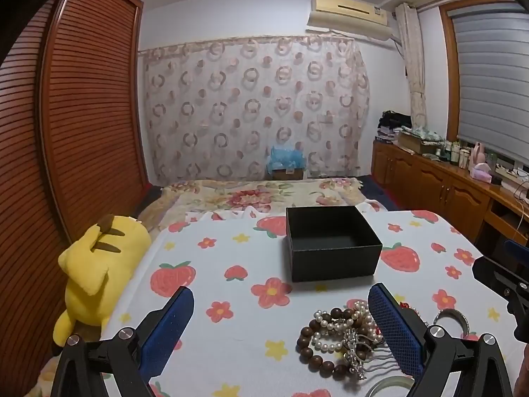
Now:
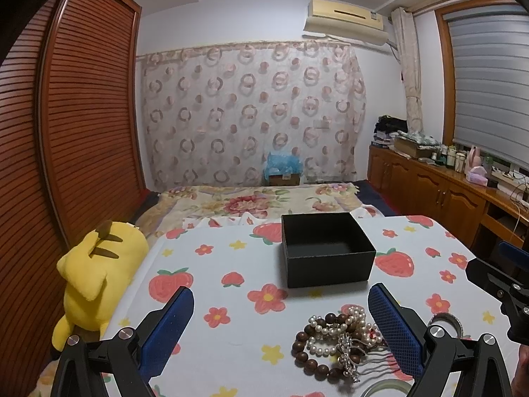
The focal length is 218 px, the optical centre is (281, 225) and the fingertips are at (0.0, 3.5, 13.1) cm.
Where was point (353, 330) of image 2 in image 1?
[359, 326]
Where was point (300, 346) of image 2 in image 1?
[305, 342]
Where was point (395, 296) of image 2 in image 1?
[396, 295]
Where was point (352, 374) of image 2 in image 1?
[358, 371]
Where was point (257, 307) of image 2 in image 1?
[261, 302]
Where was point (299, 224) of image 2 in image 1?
[304, 217]
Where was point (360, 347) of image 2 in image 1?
[367, 343]
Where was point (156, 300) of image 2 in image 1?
[158, 294]
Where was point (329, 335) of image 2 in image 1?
[335, 330]
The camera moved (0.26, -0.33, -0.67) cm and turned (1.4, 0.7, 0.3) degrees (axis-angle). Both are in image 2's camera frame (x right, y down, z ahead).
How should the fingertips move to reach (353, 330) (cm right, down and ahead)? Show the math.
Same point in image 1: (359, 326)
Lens distortion: too large to triangulate
Depth by eye ≈ 22.3 cm
Right of the camera ≈ 8.4 cm
Down from the camera ≈ 12.2 cm
Offset = (right, down, depth) - fingertips = (8.4, 12.2, 22.3) - (0.0, 3.5, 13.1) = (8.4, 8.7, 9.2) cm
Between the fingers? no
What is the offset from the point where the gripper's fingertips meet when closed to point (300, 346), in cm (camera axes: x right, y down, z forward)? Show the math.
Same point in image 1: (305, 342)
Lens distortion: too large to triangulate
Depth by eye ≈ 21.3 cm
Right of the camera ≈ 2.1 cm
Down from the camera ≈ 13.3 cm
Offset = (right, down, depth) - fingertips = (2.1, 13.3, 21.3) - (0.0, 3.5, 13.1) = (2.1, 9.8, 8.2) cm
Between the fingers? no
